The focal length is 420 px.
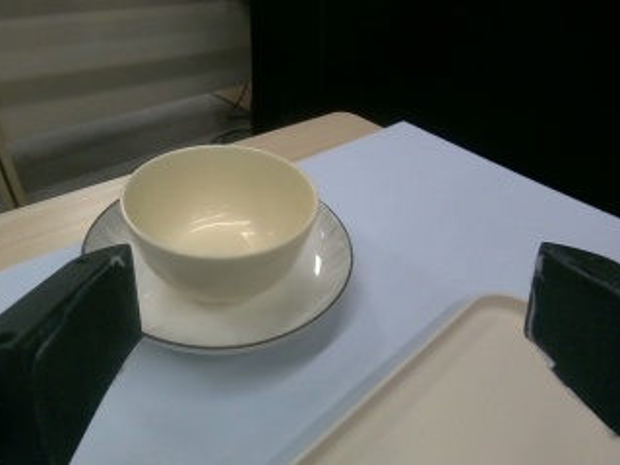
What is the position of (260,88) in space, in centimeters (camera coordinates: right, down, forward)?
(-16.3, -47.3, 136.9)

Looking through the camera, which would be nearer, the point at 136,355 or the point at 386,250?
the point at 136,355

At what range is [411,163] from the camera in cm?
46.7

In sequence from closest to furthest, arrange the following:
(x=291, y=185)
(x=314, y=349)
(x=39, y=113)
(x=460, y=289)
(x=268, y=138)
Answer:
(x=314, y=349) < (x=291, y=185) < (x=460, y=289) < (x=268, y=138) < (x=39, y=113)

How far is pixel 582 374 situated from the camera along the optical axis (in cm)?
8.2

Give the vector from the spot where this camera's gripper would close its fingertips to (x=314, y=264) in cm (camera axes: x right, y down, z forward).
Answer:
(-0.1, 1.6, 19.8)

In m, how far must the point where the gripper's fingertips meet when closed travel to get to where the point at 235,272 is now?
0.122

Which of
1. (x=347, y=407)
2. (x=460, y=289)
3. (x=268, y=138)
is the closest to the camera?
(x=347, y=407)

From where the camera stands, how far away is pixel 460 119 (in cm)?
86.1

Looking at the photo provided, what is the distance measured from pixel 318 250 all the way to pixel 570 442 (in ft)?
0.619

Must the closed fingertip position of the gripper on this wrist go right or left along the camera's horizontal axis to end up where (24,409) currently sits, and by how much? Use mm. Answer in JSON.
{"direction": "left", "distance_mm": 44}

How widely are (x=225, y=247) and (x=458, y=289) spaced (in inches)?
7.04

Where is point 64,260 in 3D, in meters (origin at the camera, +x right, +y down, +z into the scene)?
(-0.178, 0.020, 0.296)

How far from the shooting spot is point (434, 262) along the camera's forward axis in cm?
34.4

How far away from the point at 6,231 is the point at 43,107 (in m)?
1.115

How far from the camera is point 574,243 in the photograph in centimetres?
38.5

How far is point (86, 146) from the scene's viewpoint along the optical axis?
1.439 metres

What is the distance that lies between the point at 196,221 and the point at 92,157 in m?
1.372

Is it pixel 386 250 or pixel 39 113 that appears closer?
pixel 386 250

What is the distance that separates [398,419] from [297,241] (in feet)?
0.368

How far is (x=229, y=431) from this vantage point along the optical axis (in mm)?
218

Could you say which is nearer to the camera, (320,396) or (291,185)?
(320,396)

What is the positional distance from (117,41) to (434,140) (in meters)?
1.168

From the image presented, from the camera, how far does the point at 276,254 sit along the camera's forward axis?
0.232 metres

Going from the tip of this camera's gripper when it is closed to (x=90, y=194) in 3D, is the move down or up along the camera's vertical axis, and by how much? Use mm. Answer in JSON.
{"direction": "up", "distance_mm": 44}

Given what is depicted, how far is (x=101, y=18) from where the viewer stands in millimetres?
1213

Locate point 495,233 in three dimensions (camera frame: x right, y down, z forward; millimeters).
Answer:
(165, 1, 385)
